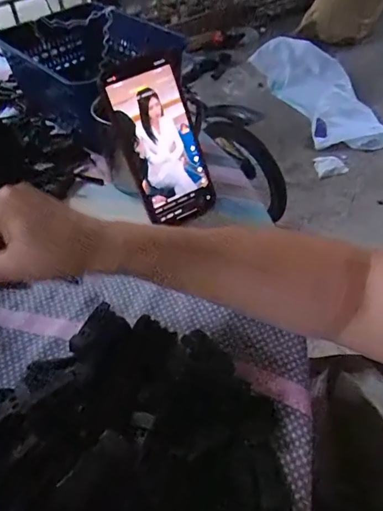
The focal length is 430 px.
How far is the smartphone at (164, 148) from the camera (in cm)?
42.1
